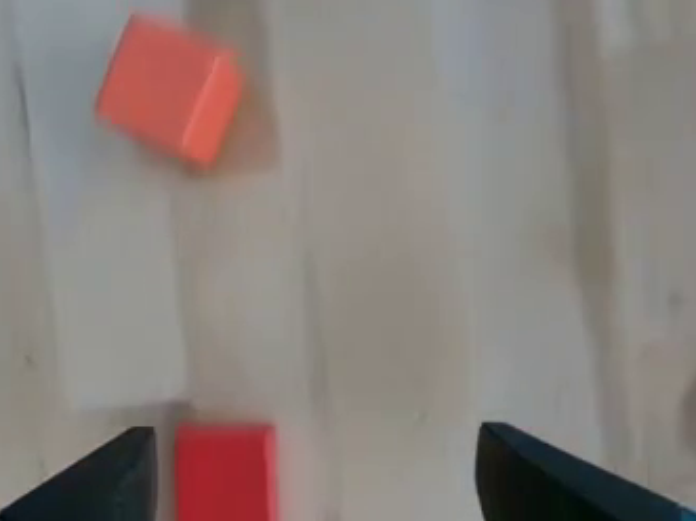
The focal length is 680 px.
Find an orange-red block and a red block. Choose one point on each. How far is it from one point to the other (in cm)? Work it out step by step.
Orange-red block: at (169, 95), depth ≈ 19.3 cm
Red block: at (226, 452), depth ≈ 21.0 cm
Difference across the image ≈ 10.5 cm
Depth difference = 21.0 - 19.3 = 1.7 cm
Distance = √(difference across the image² + depth difference²) = √(10.5² + 1.7²) = 10.6 cm
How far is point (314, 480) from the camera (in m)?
0.219
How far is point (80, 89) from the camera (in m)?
0.222
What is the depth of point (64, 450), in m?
0.233
